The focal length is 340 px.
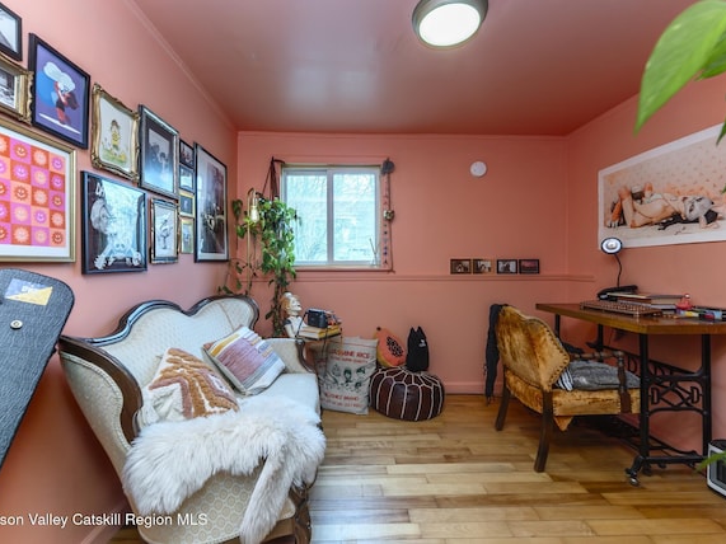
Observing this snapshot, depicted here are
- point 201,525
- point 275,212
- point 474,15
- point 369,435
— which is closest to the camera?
point 201,525

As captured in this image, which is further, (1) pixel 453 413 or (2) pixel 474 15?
(1) pixel 453 413

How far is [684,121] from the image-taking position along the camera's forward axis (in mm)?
2016

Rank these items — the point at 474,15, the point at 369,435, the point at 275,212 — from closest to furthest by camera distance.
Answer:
1. the point at 474,15
2. the point at 369,435
3. the point at 275,212

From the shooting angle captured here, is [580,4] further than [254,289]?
No

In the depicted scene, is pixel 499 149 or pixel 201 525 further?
pixel 499 149

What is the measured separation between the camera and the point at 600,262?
2.77 metres

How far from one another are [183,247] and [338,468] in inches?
64.4

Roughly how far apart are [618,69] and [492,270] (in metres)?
1.71

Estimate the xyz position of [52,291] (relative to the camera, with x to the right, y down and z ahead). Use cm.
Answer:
(-98, 6, 114)

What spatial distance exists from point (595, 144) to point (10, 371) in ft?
12.2

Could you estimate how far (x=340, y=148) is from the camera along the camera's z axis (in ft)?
10.5

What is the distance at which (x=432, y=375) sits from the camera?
9.82 ft

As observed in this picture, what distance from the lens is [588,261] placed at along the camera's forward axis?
9.59ft

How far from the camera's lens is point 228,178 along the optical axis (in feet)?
9.74

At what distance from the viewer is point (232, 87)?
2410 millimetres

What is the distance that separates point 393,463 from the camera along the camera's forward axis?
2045mm

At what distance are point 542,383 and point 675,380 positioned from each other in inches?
27.7

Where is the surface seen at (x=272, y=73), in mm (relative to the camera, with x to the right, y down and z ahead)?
(-570, -1270, 2224)

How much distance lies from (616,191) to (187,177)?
3.08 metres

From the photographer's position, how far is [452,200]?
3208 mm

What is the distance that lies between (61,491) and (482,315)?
2937 mm

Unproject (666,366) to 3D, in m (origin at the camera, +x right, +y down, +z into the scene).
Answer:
(1.83, 0.57, 2.00)
